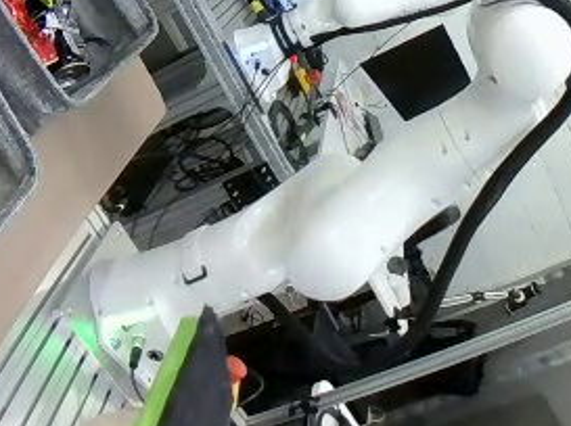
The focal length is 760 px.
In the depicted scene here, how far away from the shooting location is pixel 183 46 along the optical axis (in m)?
2.438

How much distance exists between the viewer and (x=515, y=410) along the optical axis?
133.17 inches

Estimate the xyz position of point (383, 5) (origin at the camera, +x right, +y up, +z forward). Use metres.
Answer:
(0.271, 0.584, 2.071)

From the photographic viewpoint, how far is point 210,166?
2.407 m

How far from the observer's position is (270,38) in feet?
6.846

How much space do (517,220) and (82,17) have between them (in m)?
3.306

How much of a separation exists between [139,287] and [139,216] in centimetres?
140.0

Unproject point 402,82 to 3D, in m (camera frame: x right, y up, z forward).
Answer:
(0.455, 0.510, 2.920)

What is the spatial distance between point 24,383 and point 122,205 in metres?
1.555

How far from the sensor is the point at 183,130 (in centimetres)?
241.3

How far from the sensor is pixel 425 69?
2877mm

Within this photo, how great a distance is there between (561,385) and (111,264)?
2876 millimetres

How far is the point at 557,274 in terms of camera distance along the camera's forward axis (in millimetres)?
3883

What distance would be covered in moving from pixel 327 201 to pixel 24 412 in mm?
429

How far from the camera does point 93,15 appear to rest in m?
0.938

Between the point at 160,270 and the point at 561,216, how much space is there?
10.743ft

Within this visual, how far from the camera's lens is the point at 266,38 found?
2.089 metres

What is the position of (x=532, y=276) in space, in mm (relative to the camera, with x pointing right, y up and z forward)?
(1330, -365, 3983)
